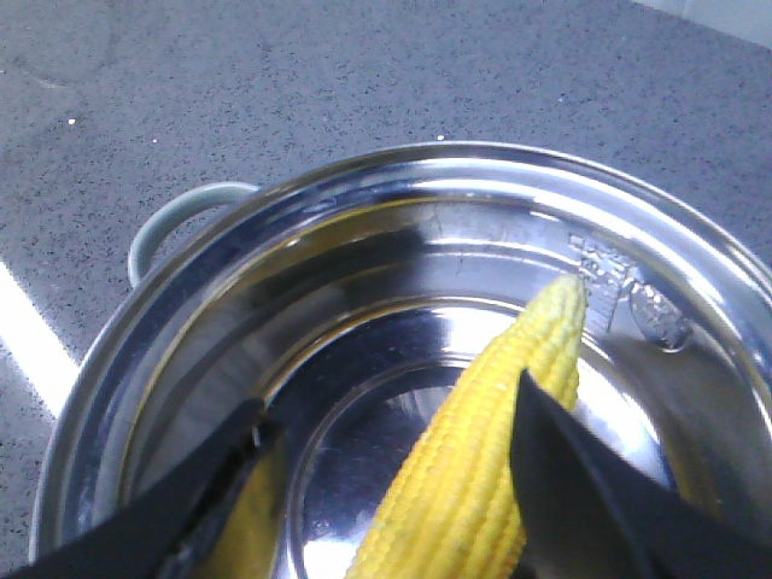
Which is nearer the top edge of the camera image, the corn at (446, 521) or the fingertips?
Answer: The fingertips
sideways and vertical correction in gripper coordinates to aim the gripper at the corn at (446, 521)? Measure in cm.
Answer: Right by 1.3 centimeters / down by 3.9 centimeters
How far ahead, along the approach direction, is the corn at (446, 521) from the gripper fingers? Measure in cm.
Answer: 2.1 centimeters
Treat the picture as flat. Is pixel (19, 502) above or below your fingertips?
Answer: Below
